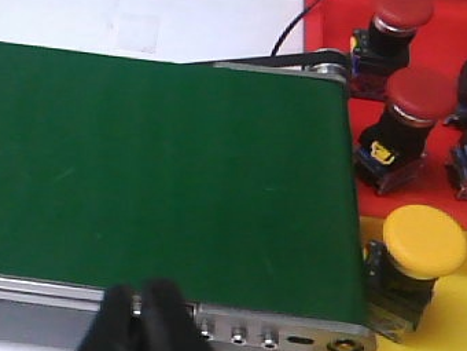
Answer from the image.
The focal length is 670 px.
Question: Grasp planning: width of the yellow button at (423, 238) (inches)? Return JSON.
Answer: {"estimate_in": 1.5}

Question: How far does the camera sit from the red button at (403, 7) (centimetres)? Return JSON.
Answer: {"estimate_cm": 41.9}

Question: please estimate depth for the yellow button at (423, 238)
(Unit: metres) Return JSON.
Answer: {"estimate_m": 0.316}

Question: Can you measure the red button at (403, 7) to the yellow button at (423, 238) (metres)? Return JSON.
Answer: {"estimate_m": 0.168}

